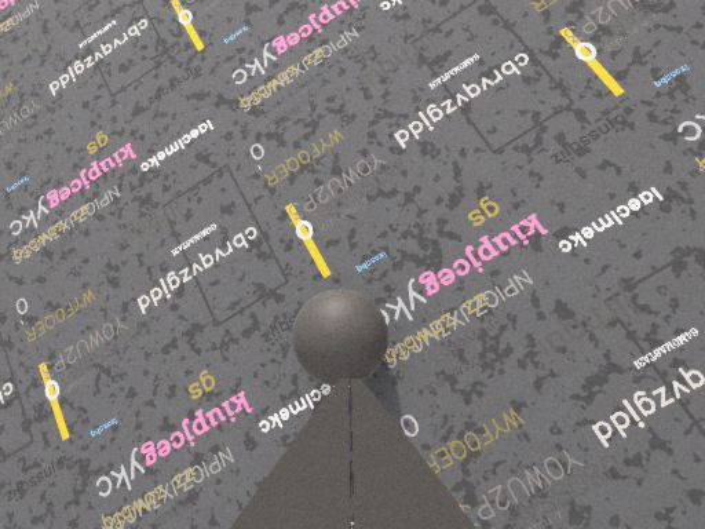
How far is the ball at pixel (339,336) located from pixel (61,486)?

181 millimeters.

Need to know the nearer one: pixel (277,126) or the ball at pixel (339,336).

The ball at pixel (339,336).

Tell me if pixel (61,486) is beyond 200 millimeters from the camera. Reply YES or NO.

YES.

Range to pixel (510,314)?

235 millimeters.

